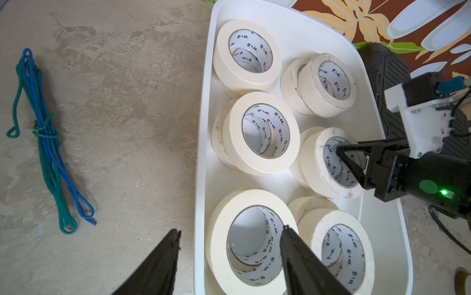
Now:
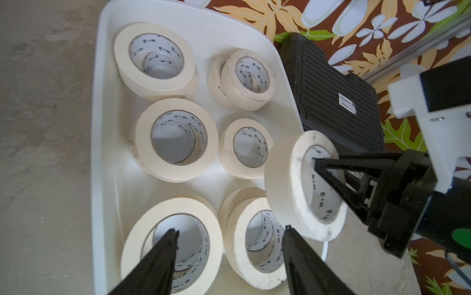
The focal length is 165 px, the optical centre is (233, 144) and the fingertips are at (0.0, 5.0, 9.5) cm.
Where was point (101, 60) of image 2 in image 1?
[211, 49]
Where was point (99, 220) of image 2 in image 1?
[203, 194]
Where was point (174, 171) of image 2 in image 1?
[259, 162]
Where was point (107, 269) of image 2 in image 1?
[204, 243]
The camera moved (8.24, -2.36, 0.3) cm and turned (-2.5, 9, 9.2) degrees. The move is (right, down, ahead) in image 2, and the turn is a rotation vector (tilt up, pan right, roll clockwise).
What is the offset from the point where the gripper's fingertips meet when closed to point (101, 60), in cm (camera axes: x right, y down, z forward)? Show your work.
In image 1: (211, 49)
Lens distortion: small
With the camera's turn undone = (211, 49) rotated by (2.5, -9, -9.2) degrees = (166, 42)
Shift in x = 166 − 101 = 65 px
Pixels from centre = 166 − 233 = -67 px
Depth = (focal length × move right − pixels from centre × move ahead) / shift = (165 × 8.24 − (-67) × 0.3) / 65 = (1359.6 − (-20.1)) / 65 = 1379.7 / 65 = 21.2 cm
Right of the camera ≈ -17.0 cm
Down from the camera ≈ -10.1 cm
From the fingertips = (right, down, depth) − fingertips = (-17.0, -10.1, 21.2) − (0.0, 5.0, 9.5) = (-17.0, -15.1, 11.7) cm
Between the fingers? no
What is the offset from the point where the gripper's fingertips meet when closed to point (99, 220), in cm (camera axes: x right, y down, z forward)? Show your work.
In image 1: (203, 194)
Lens distortion: small
With the camera's turn undone = (203, 194) rotated by (2.5, -9, -9.2) degrees = (184, 194)
Shift in x = 184 − 99 = 85 px
Pixels from centre = 184 − 233 = -49 px
Depth = (focal length × move right − pixels from centre × move ahead) / shift = (165 × 8.24 − (-49) × 0.3) / 85 = (1359.6 − (-14.7)) / 85 = 1374.3 / 85 = 16.2 cm
Right of the camera ≈ -13.2 cm
Down from the camera ≈ 6.9 cm
From the fingertips = (right, down, depth) − fingertips = (-13.2, 6.9, 16.2) − (0.0, 5.0, 9.5) = (-13.2, 1.9, 6.7) cm
Between the fingers? no
